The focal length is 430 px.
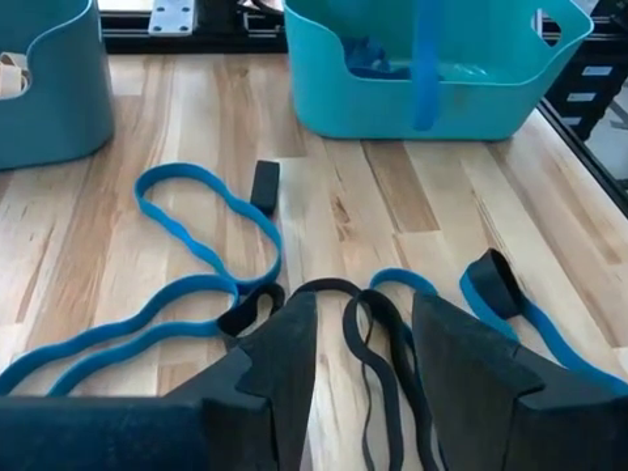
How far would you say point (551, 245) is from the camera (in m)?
0.350

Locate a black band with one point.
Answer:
(370,332)

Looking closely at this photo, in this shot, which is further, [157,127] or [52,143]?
[157,127]

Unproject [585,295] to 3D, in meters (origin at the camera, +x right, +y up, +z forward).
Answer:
(0.211, -0.046, 0.318)

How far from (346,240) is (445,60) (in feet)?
1.061

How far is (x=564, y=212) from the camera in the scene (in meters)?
0.376

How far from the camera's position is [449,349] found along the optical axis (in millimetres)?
80

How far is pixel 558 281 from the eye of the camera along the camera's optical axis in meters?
0.325

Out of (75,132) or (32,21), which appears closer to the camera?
(75,132)

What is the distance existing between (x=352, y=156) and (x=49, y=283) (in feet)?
0.890

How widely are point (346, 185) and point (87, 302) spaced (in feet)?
0.736

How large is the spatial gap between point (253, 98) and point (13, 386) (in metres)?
0.337

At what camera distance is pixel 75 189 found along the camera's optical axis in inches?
14.27

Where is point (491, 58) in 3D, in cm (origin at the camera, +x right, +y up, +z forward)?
(21.3, 21.3, 49.9)

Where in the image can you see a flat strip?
(427, 66)

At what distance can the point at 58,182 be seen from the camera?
36.6cm

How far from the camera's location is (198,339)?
0.917 feet

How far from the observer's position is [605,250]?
34.9 centimetres

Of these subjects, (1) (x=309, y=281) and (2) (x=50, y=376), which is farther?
(1) (x=309, y=281)
